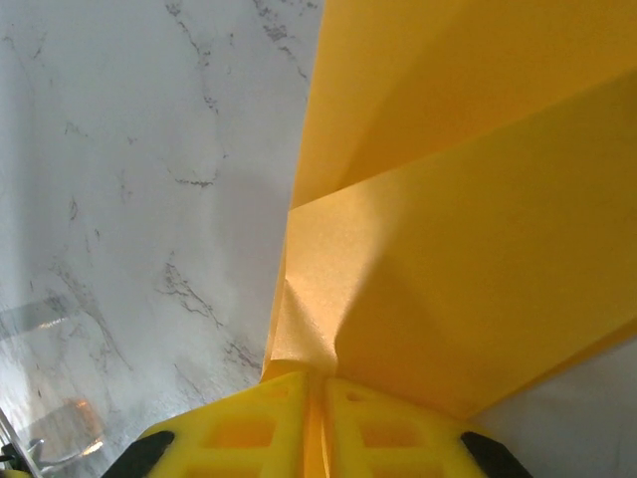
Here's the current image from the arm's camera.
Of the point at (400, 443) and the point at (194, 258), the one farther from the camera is the point at (194, 258).
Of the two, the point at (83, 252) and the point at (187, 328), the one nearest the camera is the point at (187, 328).
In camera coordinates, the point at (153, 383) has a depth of 16.0 cm.
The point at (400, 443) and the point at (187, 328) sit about 8.6 cm from each other.
